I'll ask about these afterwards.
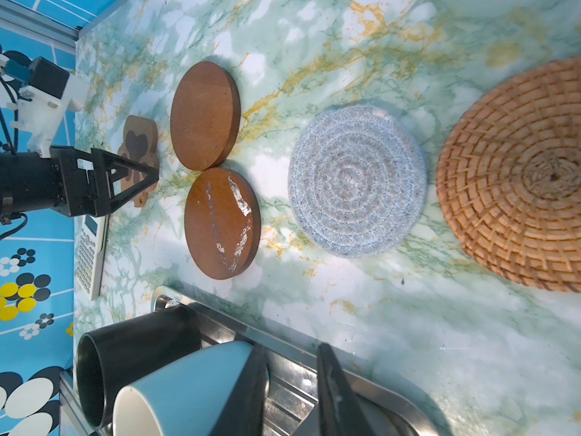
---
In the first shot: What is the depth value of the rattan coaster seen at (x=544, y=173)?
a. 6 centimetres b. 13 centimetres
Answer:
b
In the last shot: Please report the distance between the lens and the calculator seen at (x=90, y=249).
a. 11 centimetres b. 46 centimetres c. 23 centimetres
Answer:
b
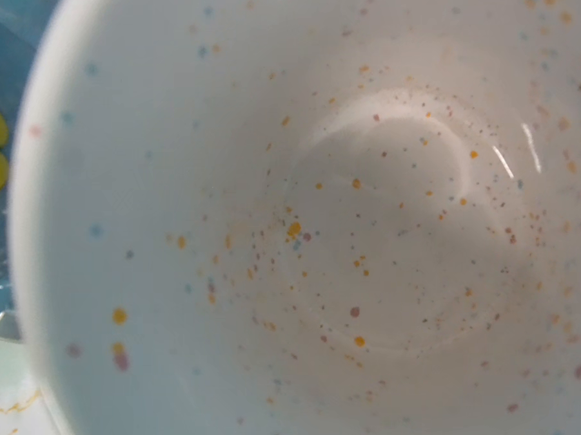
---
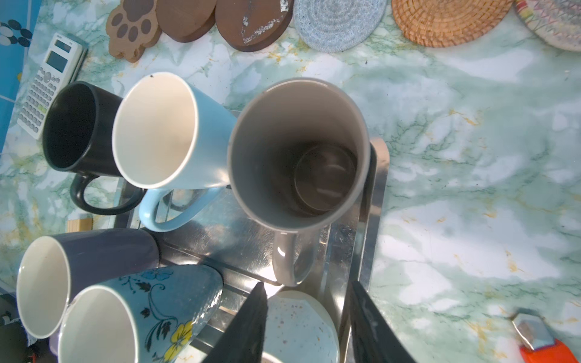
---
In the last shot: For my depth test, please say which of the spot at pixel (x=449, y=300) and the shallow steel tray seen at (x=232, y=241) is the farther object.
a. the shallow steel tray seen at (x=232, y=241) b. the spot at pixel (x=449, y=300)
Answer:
a
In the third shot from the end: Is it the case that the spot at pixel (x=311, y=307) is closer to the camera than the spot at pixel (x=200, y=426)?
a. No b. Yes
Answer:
a
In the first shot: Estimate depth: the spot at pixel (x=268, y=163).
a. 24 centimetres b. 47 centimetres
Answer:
a
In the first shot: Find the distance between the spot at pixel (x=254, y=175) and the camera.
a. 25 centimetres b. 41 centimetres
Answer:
a
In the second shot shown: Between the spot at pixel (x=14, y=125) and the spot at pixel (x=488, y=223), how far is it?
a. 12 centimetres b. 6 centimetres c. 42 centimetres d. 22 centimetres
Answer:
a
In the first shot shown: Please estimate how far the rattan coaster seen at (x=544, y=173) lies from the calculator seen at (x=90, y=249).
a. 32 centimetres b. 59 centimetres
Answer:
b
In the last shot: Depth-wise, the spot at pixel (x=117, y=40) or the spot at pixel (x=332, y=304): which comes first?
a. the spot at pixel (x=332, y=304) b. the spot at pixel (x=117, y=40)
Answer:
a
